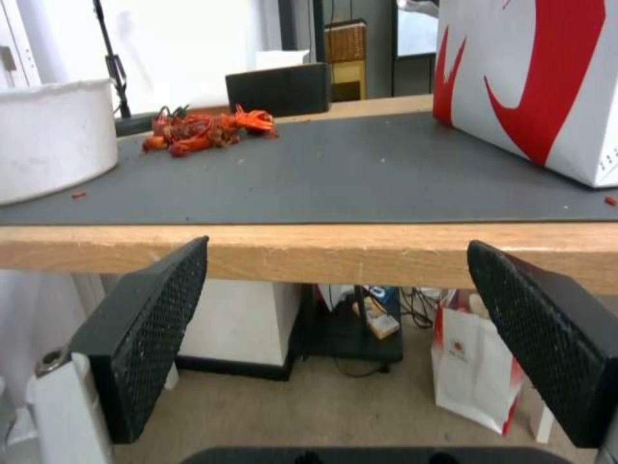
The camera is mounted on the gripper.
the black box at x=277, y=88 distance from lens - 698 millimeters
distance camera to the point at x=593, y=347 - 67 millimeters
depth reading for the point at x=120, y=261 - 252 millimeters
the point at x=134, y=321 depth (from camera) - 76 millimeters
depth at the point at x=190, y=75 - 881 millimeters
